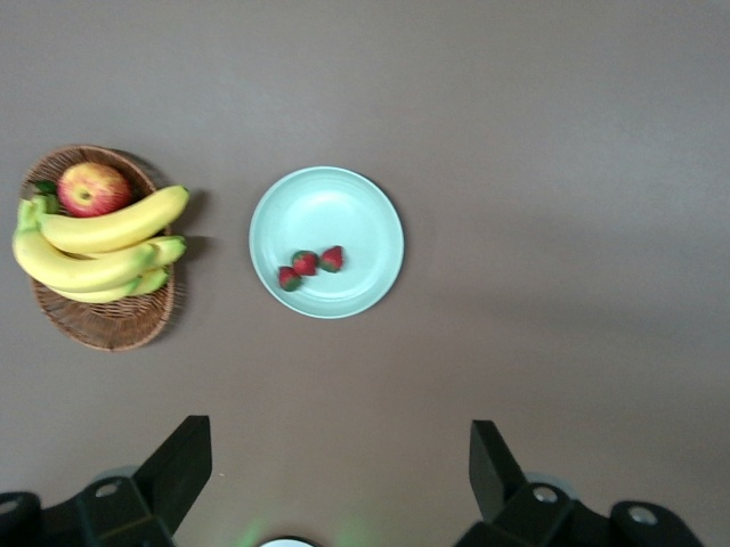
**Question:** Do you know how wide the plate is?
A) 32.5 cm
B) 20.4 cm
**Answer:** B

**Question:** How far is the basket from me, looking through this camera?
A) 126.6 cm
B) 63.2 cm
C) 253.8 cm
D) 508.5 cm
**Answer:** B

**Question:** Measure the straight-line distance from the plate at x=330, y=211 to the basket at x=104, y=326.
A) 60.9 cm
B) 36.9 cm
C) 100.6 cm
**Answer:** B

